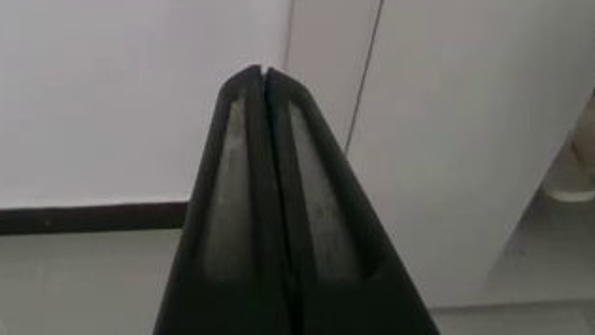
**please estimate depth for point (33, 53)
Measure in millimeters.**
868 millimeters.

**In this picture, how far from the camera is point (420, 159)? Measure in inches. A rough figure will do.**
28 inches.

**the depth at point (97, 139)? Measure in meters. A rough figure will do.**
1.02 meters.

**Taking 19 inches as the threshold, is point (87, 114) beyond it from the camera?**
Yes.

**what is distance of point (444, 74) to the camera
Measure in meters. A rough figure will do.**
0.62 meters.

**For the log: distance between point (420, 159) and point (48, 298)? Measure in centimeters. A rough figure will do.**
74 centimeters.

